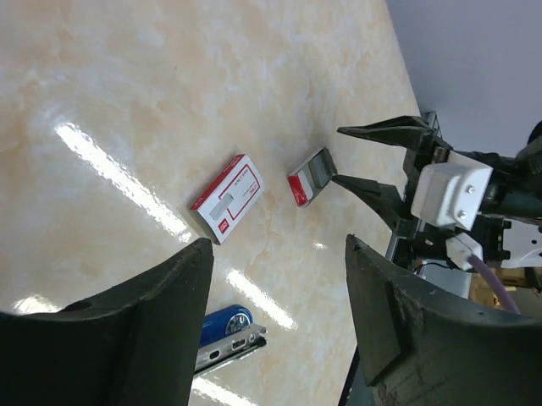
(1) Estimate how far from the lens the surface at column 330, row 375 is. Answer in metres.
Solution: 0.42 metres
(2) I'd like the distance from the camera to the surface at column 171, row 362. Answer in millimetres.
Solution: 95 millimetres
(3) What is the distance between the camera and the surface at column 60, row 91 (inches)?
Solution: 7 inches
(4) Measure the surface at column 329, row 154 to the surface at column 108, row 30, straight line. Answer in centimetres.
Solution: 25 centimetres
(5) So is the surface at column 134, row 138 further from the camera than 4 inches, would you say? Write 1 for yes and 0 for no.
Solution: 1
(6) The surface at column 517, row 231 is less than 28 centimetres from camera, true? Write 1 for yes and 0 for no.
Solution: 0
